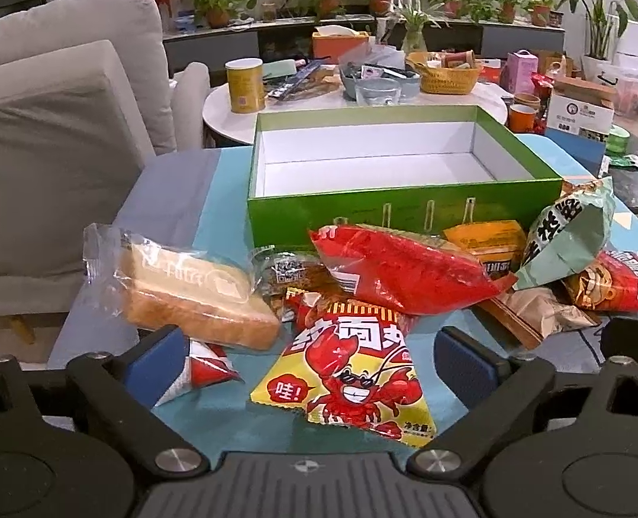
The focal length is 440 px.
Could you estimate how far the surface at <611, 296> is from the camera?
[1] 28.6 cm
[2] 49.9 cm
1
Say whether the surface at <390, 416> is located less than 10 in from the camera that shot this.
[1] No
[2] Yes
2
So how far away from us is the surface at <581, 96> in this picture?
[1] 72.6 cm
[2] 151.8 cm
1
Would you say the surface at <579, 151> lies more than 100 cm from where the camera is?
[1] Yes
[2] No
2
